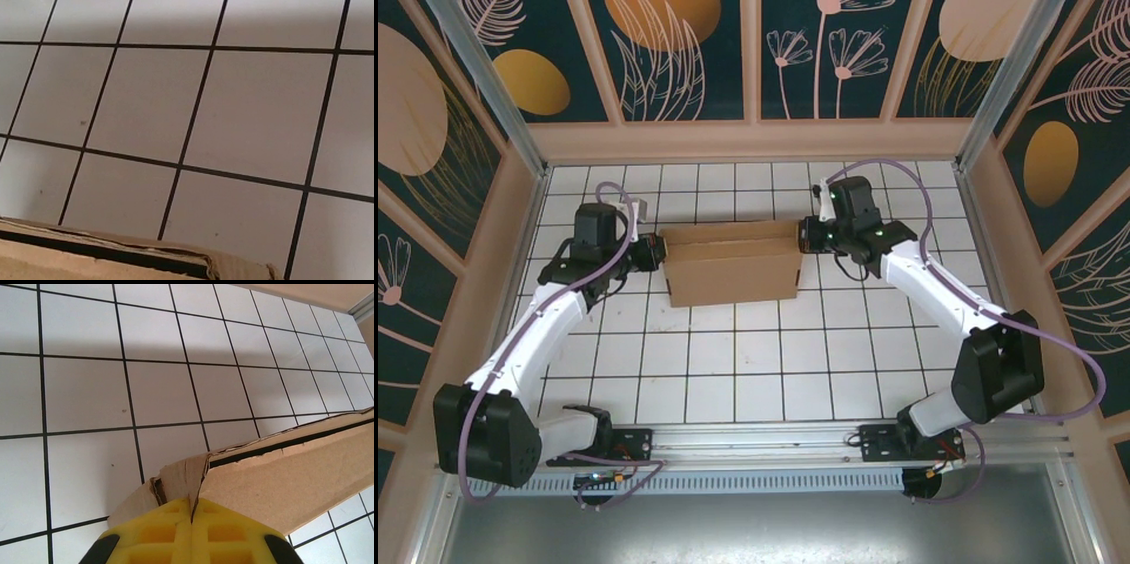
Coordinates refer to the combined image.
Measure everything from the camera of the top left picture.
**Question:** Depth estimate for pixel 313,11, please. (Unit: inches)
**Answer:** Looking through the camera, pixel 313,11 is about 12.6 in away.

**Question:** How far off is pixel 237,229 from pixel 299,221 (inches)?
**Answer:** The distance separating pixel 299,221 and pixel 237,229 is roughly 1.7 in.

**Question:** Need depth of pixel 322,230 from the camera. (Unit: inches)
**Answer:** From the lens, pixel 322,230 is about 10.5 in away.

